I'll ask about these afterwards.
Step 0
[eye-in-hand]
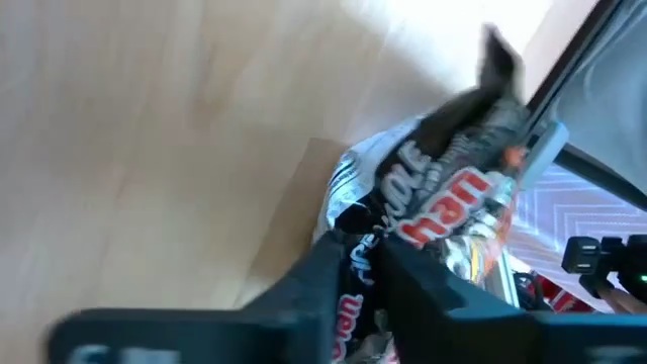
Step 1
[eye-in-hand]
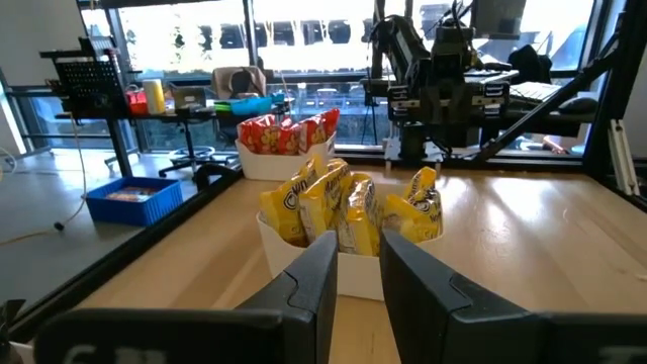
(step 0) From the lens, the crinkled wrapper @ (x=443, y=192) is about 9.9 cm away.
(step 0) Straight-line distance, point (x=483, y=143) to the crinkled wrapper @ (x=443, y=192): 2.0 cm.
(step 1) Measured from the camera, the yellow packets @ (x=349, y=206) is 31.9 cm away.
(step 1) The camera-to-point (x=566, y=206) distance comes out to 53.5 cm.
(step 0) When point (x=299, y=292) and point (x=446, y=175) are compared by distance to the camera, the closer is point (x=299, y=292).
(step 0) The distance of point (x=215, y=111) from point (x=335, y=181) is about 4.3 cm.
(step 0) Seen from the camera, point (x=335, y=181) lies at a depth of 10.3 cm.
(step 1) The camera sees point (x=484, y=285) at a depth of 36.0 cm.
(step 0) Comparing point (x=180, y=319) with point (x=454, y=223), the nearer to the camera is point (x=180, y=319).
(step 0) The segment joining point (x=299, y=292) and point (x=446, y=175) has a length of 6.0 cm.
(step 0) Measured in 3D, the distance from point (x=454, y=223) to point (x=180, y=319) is 8.4 cm.
